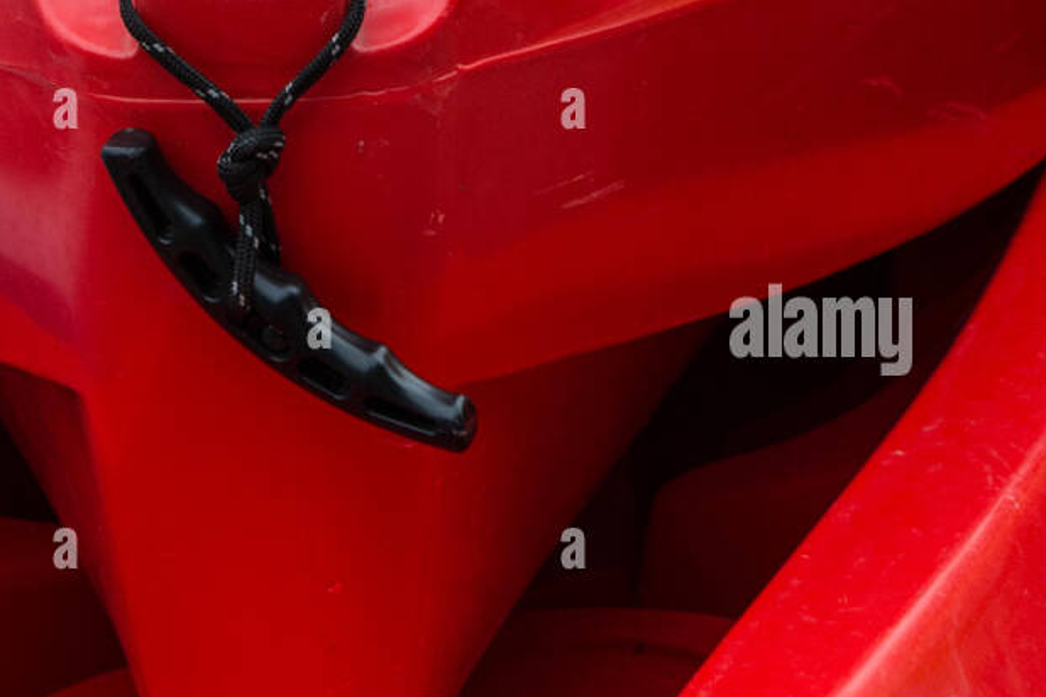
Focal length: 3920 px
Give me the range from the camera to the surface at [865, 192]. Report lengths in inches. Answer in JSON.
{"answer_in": 44.8}
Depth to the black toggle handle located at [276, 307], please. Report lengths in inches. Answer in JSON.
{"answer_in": 40.2}
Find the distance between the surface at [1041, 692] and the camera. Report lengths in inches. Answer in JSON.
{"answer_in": 41.4}
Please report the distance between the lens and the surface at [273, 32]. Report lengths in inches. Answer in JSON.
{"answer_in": 40.4}
